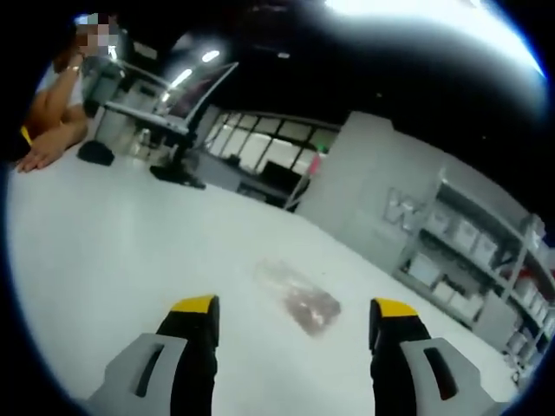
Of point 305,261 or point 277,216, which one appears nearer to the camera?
point 305,261

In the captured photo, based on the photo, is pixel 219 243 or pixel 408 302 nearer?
pixel 219 243

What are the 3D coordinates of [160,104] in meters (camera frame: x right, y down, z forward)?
(-3.355, -2.880, 3.297)

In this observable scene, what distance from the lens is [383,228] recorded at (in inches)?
88.43

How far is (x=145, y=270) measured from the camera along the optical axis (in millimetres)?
139

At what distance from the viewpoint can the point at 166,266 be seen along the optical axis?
168mm

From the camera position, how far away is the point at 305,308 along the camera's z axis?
9.35 inches

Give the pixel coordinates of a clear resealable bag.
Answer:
(299,299)

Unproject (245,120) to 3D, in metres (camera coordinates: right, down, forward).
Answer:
(-1.256, -2.772, 4.816)

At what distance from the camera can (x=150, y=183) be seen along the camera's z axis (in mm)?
334

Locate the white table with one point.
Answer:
(113, 251)

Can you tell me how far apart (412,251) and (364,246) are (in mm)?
682

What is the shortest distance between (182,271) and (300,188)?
10.093ft

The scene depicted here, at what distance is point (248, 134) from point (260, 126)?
41.2 centimetres

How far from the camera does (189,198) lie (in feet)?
1.310

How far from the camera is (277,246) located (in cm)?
42.9

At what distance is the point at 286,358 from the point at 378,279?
0.571 metres

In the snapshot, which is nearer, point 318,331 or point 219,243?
point 318,331

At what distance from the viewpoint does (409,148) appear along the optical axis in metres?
2.228
